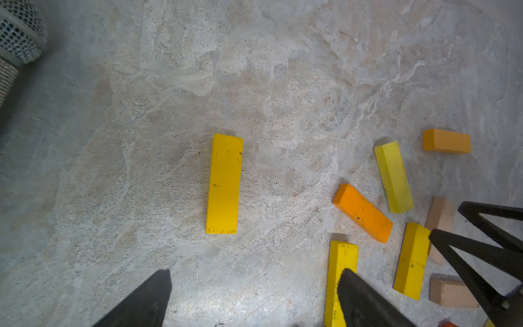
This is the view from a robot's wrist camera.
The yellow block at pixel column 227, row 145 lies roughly 11.3 cm from the fingertips.
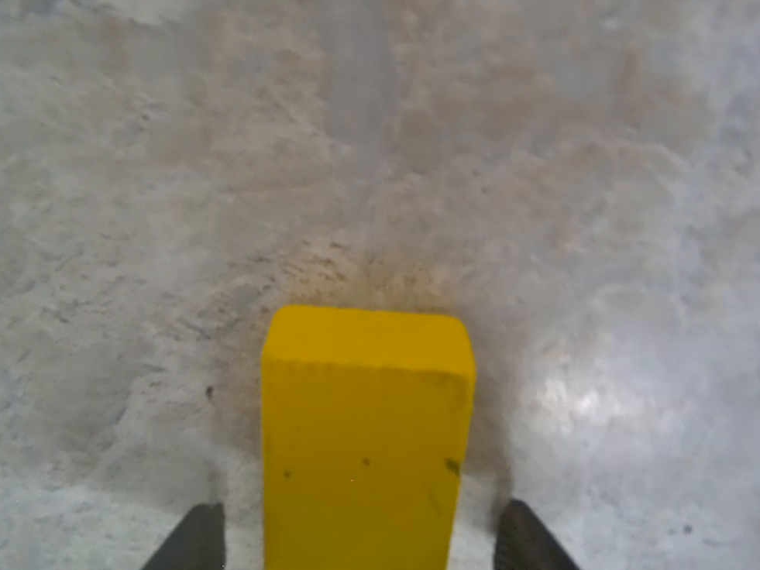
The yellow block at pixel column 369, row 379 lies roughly 4.2 cm from the fingertips.
